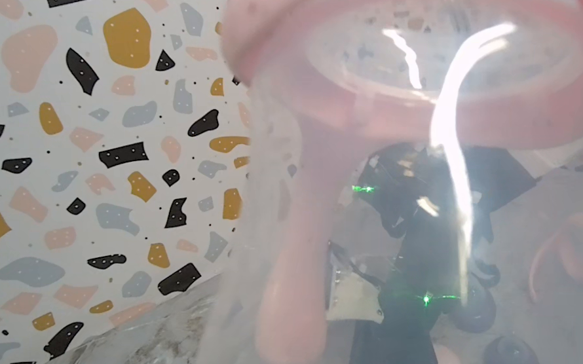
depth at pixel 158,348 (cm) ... 59
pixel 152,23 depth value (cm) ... 60
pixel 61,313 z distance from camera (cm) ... 63
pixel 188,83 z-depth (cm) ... 64
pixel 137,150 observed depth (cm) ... 63
